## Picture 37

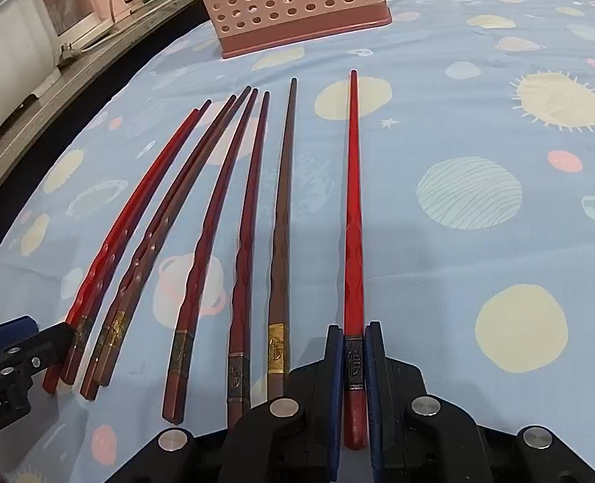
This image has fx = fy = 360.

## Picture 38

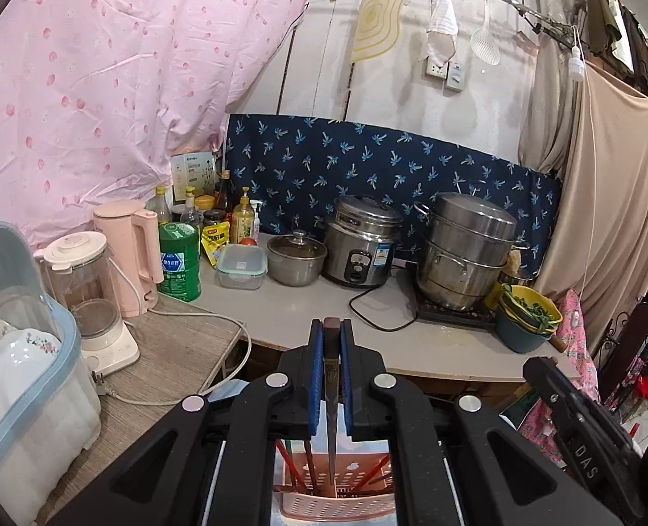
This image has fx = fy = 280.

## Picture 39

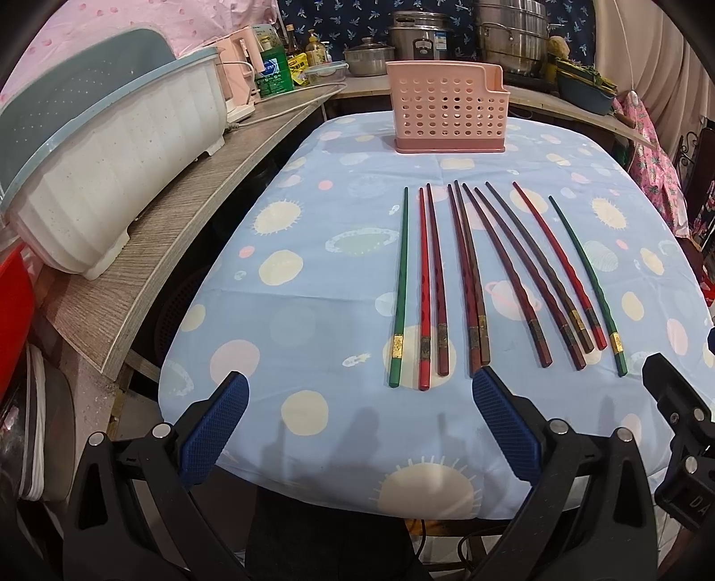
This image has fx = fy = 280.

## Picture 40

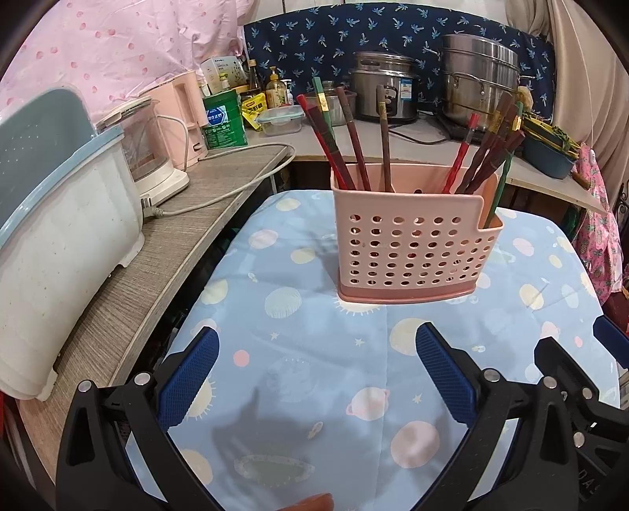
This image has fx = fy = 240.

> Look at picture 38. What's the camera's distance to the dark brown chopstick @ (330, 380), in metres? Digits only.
0.119
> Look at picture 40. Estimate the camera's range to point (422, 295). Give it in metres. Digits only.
0.265
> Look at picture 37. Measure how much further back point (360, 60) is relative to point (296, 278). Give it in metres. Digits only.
0.103
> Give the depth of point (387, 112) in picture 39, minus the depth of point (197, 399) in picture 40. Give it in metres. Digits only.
0.335
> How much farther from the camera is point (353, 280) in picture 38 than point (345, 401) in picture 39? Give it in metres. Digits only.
0.669
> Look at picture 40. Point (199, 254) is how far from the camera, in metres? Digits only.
0.298
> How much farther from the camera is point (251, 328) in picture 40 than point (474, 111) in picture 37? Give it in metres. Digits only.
0.086
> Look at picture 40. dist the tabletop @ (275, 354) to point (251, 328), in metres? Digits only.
0.046
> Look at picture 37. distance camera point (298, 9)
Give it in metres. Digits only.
0.301
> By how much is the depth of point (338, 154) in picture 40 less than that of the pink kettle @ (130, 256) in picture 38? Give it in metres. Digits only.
0.257
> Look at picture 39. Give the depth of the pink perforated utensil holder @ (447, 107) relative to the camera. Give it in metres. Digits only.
0.320
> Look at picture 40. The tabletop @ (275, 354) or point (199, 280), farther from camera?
point (199, 280)
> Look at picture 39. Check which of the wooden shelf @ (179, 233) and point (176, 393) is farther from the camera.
wooden shelf @ (179, 233)
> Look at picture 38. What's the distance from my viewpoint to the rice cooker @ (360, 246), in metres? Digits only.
0.809
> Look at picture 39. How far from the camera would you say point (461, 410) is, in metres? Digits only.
0.163
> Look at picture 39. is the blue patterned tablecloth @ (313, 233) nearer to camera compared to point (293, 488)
no
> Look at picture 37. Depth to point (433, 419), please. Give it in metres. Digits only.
0.063
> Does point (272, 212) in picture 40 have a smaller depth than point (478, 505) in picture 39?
no
